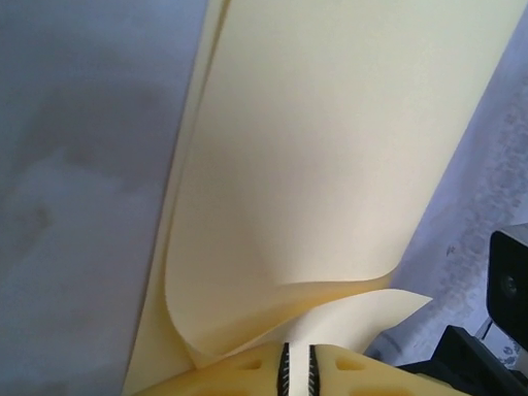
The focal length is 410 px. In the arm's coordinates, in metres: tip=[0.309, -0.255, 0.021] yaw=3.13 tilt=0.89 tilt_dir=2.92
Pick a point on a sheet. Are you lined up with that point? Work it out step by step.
Sheet: at (312, 150)
Where the gripper would land, going straight down: (280, 349)
Offset right in the picture ≈ 0.010 m
Offset up in the picture ≈ 0.049 m
Picture right, in the arm's axes = (cos(yaw), sin(yaw)) = (cos(3.13), sin(3.13)) = (-1.000, 0.012)
Picture up, in the arm's axes = (-sin(yaw), cos(yaw)) = (-0.012, -1.000)
Move = offset right × picture right + offset up × picture up = 0.010 × (-1.000, 0.012) + 0.049 × (-0.012, -1.000) = (-0.011, -0.049) m
Goal = tip + move = (0.309, -0.255) + (-0.011, -0.049) = (0.298, -0.304) m
Length of the move = √((-0.011)² + (-0.049)²) = 0.050 m
Lined up (within 0.02 m)? 0.050 ≥ 0.02, so no
